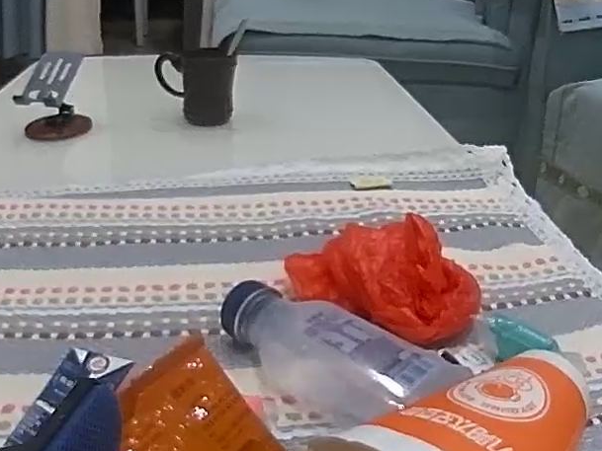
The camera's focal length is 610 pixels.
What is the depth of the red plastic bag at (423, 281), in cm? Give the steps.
True size ~ 11.5 cm
Edge pixels: (325, 245), (480, 303)
Apparent size = sqrt((480 - 325)**2 + (303 - 245)**2) = 165 px
Depth = focal length * true size / apparent size = 610 * 11.5 / 165 = 42.5 cm
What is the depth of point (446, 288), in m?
0.388
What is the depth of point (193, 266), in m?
0.455
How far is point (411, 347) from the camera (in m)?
0.316
